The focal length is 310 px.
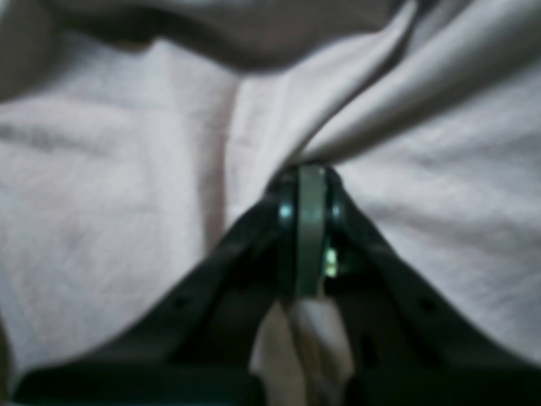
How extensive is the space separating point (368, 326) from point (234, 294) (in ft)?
0.115

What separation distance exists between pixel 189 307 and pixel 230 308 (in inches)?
0.47

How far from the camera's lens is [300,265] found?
97 mm

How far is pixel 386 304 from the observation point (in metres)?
0.066

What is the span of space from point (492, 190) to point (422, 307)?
3.05 inches

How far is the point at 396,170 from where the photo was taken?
0.115 metres

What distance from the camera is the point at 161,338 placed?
56mm

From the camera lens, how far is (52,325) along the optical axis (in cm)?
14.3

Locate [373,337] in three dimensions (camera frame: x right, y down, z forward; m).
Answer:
(0.025, 0.033, 0.072)

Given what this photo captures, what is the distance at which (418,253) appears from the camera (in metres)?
0.119

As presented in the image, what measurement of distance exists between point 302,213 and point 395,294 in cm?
3.8

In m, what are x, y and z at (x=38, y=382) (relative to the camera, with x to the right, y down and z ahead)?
(-0.030, 0.023, 0.042)

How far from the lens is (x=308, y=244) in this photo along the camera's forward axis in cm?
9.4

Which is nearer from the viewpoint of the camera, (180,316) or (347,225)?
(180,316)

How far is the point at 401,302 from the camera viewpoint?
0.198 ft

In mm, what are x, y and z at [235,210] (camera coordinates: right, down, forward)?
(-14, 3, 127)

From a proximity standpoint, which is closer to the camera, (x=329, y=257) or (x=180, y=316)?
(x=180, y=316)

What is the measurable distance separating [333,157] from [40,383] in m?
0.102

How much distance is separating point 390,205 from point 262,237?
5.7 centimetres

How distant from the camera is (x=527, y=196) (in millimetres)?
106
